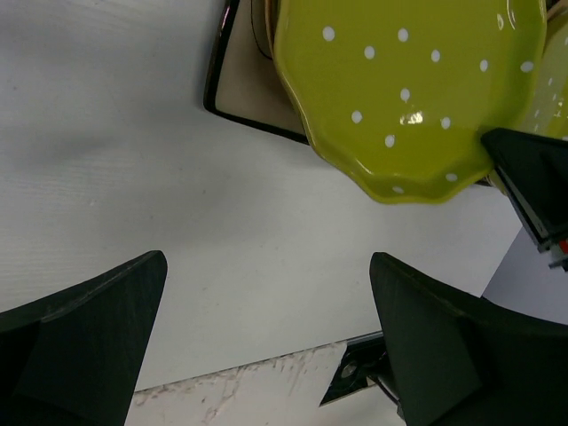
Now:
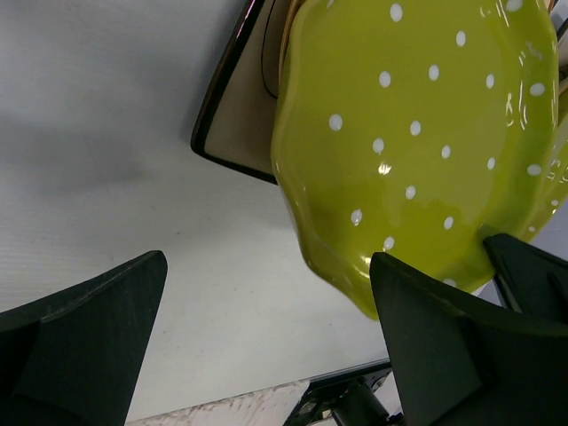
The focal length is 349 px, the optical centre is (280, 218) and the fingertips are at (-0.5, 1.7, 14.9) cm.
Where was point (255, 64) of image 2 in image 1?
[247, 26]
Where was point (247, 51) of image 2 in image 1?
[239, 13]
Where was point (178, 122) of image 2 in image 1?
[190, 88]
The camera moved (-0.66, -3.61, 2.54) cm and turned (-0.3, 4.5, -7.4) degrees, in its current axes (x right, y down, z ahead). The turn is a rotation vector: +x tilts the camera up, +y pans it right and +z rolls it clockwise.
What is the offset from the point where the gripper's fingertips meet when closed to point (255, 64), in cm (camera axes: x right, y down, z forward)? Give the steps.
Match in image 1: (247, 26)
Lens distortion: small
Corrected for the turn = (247, 26) rotated by (0.3, -4.5, 7.4) degrees = (245, 18)
Shift in y = 18 − 64 = -46 px
Pixels from centre = 18 − 218 = -200 px
Depth = (focal length × move down − pixels from centre × move ahead) ÷ shift = (349 × (-3.61) − (-200) × 2.54) ÷ (-46) = (-1259.89 − (-508)) ÷ (-46) = -751.89 ÷ (-46) = 16.3 cm
Right of the camera = (x − centre x) × depth ÷ focal length = (255 − 280) × 16.3 ÷ 349 = -1.2 cm
Down from the camera = (y − centre y) × depth ÷ focal length = (64 − 218) × 16.3 ÷ 349 = -7.2 cm
Offset = (right, down, depth) − fingertips = (-1.2, -7.2, 16.3) − (-0.5, 1.7, 14.9) = (-0.7, -8.9, 1.4) cm
Is that point where the fingertips would close? no
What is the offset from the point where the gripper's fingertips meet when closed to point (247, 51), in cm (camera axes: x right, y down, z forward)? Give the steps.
Match in image 1: (239, 13)
Lens distortion: small
Corrected for the turn = (239, 13) rotated by (0.3, -4.5, 7.4) degrees = (238, 3)
Shift in y = 3 − 51 = -48 px
Pixels from centre = 3 − 218 = -215 px
Depth = (focal length × move down − pixels from centre × move ahead) ÷ shift = (349 × (-3.61) − (-215) × 2.54) ÷ (-48) = (-1259.89 − (-546.1)) ÷ (-48) = -713.79 ÷ (-48) = 14.9 cm
Right of the camera = (x − centre x) × depth ÷ focal length = (247 − 280) × 14.9 ÷ 349 = -1.4 cm
Down from the camera = (y − centre y) × depth ÷ focal length = (51 − 218) × 14.9 ÷ 349 = -7.1 cm
Offset = (right, down, depth) − fingertips = (-1.4, -7.1, 14.9) − (-0.5, 1.7, 14.9) = (-0.9, -8.8, 0.0) cm
Is that point where the fingertips would close? no
